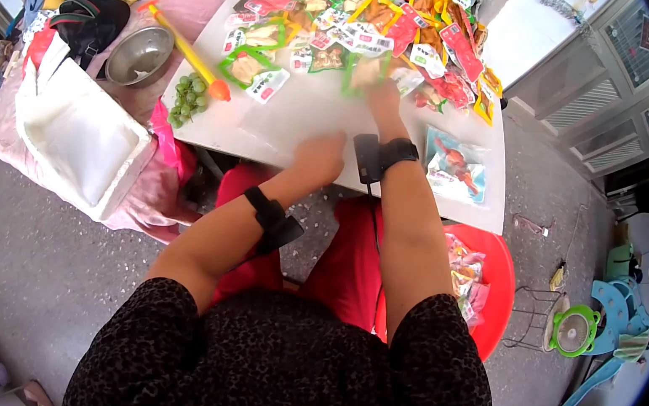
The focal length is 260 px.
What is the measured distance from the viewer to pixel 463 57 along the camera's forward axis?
1.508 feet

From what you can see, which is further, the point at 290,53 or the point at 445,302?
the point at 290,53

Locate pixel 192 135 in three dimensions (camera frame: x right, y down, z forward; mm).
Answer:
(-237, -121, 412)

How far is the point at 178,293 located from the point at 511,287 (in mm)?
1152

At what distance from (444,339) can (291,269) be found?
0.72 meters

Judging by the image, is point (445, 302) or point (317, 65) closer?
point (445, 302)

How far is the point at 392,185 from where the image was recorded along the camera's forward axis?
0.35 metres

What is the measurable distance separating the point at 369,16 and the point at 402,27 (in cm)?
7.6

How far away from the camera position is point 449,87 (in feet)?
1.57

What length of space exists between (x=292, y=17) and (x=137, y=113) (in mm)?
419

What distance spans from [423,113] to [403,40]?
0.17m

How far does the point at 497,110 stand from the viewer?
564 mm

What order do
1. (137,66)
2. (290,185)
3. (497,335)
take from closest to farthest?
1. (290,185)
2. (137,66)
3. (497,335)

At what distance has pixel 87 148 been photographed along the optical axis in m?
0.34

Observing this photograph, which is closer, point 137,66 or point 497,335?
point 137,66

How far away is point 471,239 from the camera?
0.98 meters

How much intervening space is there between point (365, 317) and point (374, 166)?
0.27 meters

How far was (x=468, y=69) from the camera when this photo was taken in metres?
0.47

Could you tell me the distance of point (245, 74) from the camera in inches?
17.32

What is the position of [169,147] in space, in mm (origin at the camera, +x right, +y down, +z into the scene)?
(-285, -102, 407)

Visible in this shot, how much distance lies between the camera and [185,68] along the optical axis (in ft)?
1.39

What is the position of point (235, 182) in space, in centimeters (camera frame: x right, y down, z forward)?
(-16.5, -3.7, 45.8)

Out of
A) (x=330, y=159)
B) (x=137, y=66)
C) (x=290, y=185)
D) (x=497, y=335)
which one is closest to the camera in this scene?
(x=290, y=185)
